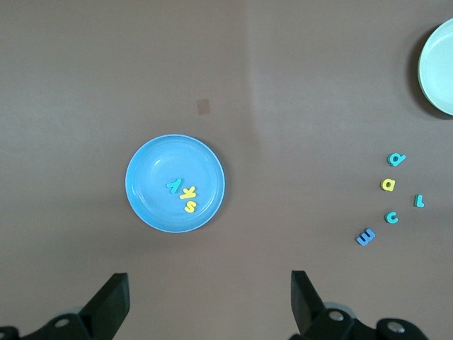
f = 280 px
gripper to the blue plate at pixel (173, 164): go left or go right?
left

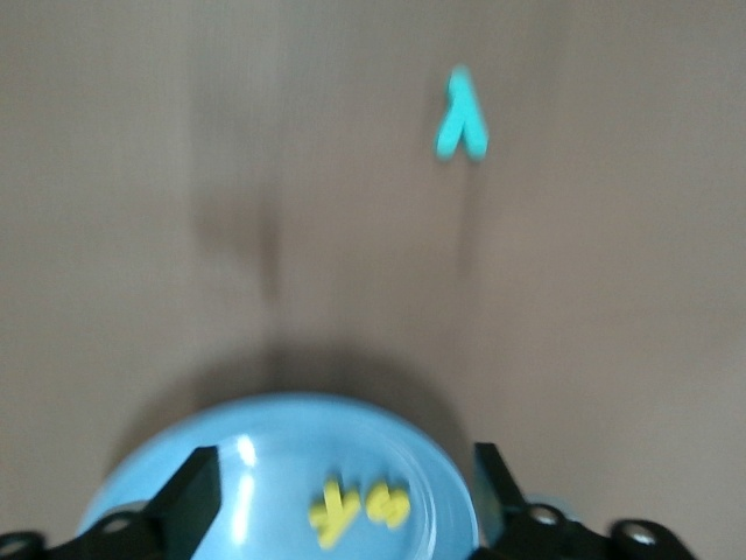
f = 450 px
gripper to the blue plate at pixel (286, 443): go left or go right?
left

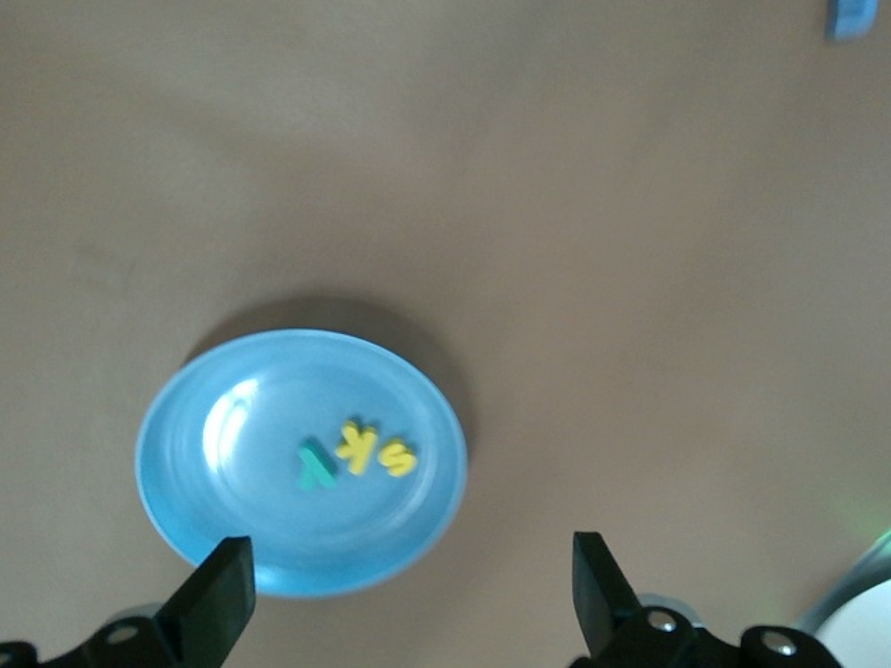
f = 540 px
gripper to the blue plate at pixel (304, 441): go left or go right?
left

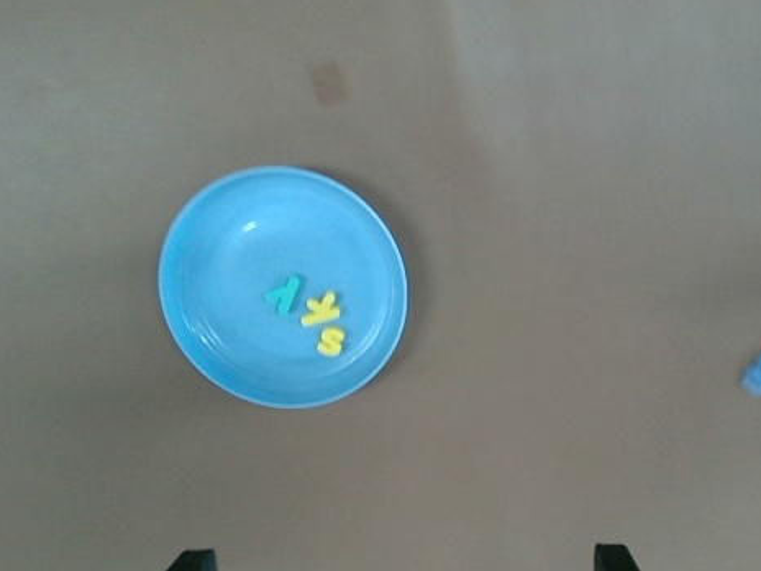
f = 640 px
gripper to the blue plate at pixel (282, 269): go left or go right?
left

